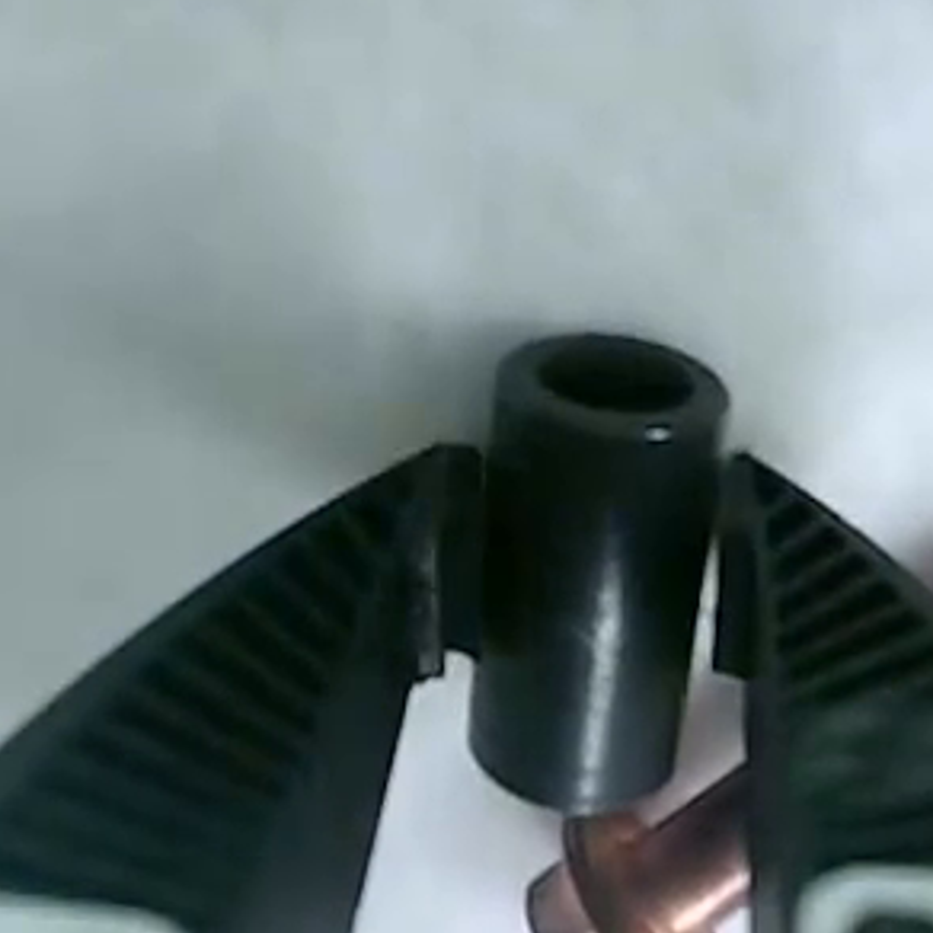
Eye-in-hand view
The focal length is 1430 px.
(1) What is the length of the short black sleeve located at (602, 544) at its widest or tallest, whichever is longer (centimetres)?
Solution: 3.7 centimetres
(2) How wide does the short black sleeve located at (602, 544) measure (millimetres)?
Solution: 17 millimetres
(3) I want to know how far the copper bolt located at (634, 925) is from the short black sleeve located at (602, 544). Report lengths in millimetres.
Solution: 36 millimetres
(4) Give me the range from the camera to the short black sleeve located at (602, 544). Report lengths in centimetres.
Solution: 10.5 centimetres
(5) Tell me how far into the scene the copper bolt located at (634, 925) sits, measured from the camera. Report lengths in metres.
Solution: 0.117 metres
